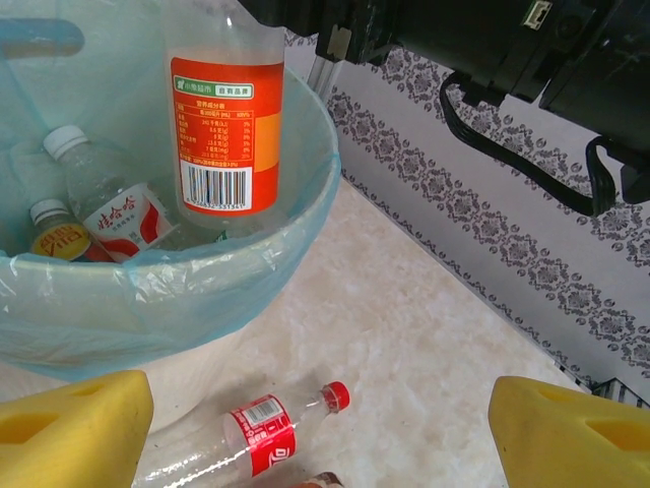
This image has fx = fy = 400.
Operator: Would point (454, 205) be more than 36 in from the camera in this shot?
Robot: no
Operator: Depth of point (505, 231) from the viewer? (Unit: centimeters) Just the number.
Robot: 67.4
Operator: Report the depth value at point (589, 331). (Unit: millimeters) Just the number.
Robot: 650
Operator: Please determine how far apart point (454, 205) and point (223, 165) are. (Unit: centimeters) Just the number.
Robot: 59.4
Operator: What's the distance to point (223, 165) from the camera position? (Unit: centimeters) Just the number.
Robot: 19.7
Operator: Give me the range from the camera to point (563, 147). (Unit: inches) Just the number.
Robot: 22.4
